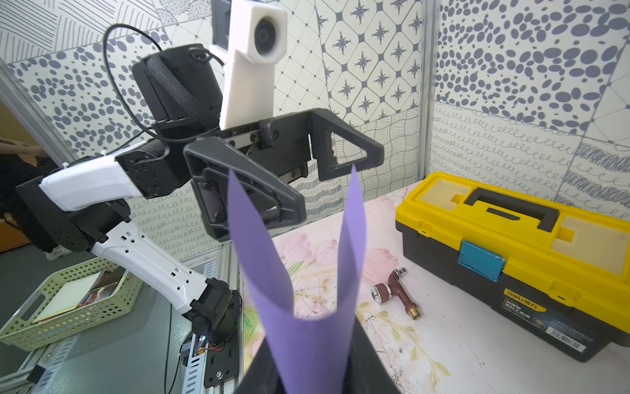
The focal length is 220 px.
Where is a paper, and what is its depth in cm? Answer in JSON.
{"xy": [306, 324], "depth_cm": 4.7}
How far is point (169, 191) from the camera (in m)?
0.26
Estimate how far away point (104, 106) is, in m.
0.53
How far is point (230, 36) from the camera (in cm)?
14.6
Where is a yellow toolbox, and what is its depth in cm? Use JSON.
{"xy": [511, 246], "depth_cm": 36.3}
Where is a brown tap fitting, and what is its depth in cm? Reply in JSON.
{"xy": [395, 293], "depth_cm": 51.2}
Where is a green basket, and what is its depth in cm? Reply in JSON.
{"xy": [68, 307], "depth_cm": 64.9}
